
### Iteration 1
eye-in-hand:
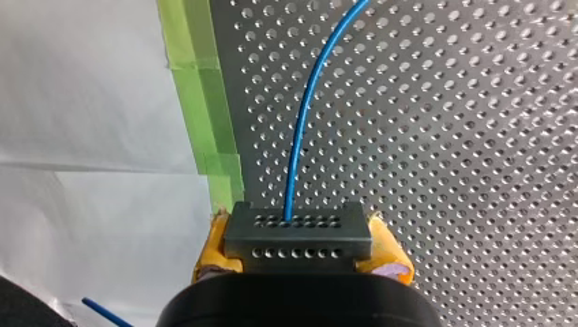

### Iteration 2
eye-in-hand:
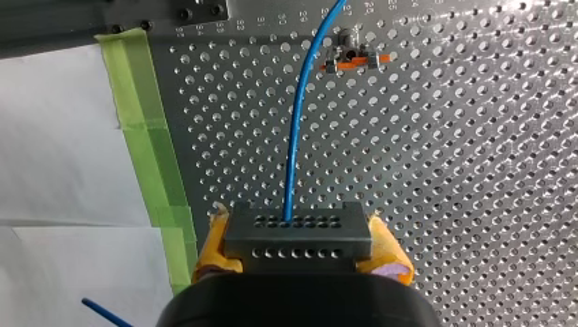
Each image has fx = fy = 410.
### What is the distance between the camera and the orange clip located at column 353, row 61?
236 millimetres

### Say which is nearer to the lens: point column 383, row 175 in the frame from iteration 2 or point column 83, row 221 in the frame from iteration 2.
point column 383, row 175 in the frame from iteration 2

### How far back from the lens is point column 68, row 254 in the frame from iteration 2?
521 millimetres

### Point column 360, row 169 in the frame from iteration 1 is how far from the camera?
432 millimetres

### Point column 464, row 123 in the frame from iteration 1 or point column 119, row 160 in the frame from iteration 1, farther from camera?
point column 119, row 160 in the frame from iteration 1

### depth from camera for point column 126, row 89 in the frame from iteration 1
428 millimetres

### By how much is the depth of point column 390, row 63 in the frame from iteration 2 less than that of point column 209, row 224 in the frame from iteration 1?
109 millimetres

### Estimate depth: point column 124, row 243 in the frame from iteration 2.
502 millimetres

